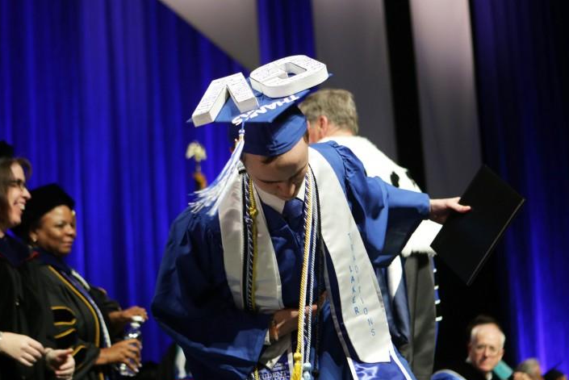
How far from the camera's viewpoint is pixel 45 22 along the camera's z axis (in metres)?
6.77

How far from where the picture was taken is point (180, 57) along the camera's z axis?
731 centimetres

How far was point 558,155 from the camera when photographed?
31.6ft

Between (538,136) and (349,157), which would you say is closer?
(349,157)

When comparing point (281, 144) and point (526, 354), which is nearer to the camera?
point (281, 144)

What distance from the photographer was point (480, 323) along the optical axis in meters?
5.57

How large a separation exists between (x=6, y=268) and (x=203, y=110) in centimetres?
186

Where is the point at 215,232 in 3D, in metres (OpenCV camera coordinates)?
(-0.18, 0.11, 2.60)

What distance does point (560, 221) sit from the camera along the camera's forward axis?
9703 mm

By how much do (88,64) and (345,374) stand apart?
4.70 metres

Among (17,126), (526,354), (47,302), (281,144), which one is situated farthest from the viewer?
(526,354)

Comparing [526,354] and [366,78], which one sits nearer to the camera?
[366,78]

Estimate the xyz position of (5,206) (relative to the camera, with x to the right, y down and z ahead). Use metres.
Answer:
(-1.13, 0.07, 4.01)

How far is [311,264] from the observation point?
258cm

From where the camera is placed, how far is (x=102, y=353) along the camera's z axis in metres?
4.41

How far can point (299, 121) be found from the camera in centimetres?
248

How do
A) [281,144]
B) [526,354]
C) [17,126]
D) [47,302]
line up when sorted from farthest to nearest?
[526,354]
[17,126]
[47,302]
[281,144]

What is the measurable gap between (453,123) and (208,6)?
7.74ft

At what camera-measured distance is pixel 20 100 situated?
6570mm

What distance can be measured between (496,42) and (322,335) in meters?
7.14

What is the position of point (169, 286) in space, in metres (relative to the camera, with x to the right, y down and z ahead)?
(-0.31, 0.26, 2.62)

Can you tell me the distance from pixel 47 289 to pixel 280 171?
2.32 metres

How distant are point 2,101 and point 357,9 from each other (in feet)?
9.06
